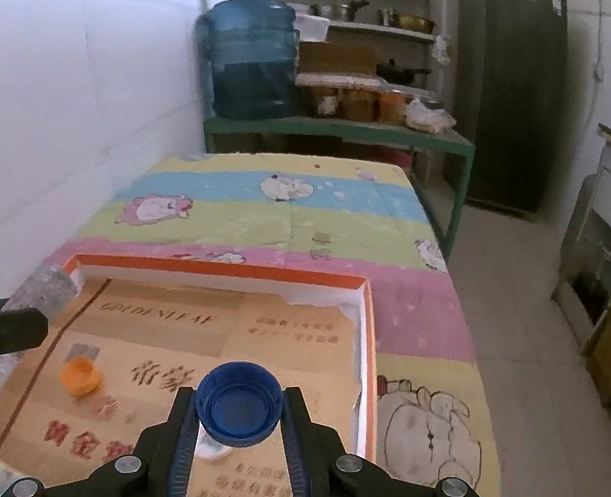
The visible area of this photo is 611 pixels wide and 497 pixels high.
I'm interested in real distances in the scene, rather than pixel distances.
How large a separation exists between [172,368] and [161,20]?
2.558 ft

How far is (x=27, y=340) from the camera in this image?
0.371 ft

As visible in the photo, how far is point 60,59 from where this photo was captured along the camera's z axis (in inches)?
14.07

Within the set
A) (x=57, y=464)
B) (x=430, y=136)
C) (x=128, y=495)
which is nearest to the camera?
(x=128, y=495)

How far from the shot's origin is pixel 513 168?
1817mm

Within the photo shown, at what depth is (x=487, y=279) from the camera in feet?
4.34

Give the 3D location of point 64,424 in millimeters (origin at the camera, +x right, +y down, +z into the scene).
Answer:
(-169, 122, 180)

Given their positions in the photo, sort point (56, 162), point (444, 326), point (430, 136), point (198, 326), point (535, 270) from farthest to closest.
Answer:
point (535, 270) > point (430, 136) > point (56, 162) > point (444, 326) > point (198, 326)

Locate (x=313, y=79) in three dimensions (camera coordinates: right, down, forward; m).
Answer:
(0.044, -0.520, 0.983)

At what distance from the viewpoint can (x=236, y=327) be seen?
27.8 cm

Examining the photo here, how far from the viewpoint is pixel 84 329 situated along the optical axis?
0.844ft

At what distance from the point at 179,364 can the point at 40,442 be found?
0.13 m

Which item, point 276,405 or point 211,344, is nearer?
point 276,405

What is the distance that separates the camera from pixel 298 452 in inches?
2.99

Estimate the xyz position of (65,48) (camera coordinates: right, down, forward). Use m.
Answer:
(-0.324, -0.319, 0.360)

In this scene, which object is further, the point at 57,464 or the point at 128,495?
the point at 57,464

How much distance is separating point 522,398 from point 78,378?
1.09 metres

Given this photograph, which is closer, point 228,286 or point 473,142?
point 228,286

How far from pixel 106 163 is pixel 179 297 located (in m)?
0.36

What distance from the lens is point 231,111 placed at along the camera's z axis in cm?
99.5

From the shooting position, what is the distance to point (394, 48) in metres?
1.92

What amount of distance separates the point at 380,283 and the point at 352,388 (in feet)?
0.46

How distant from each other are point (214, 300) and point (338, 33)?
7.016 feet
